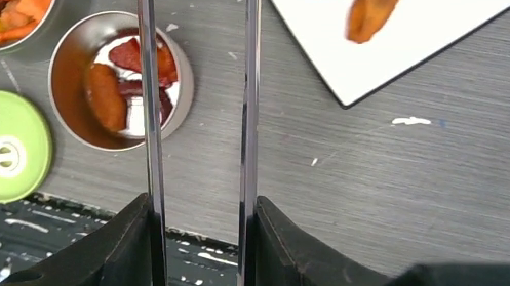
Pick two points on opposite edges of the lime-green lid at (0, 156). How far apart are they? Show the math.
Actual span ~ 11.3 cm
Endpoints: (0, 91), (0, 202)
Span in the image = 202 - 91 = 111 px
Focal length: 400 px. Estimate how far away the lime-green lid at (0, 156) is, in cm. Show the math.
Depth = focal length * actual span / span in the image = 400 * 11.3 / 111 = 40.7 cm
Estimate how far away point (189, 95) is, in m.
0.362
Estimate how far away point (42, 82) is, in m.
0.409
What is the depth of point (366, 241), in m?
0.371
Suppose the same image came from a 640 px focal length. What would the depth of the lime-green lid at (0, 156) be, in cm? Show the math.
Depth = focal length * actual span / span in the image = 640 * 11.3 / 111 = 65.2 cm
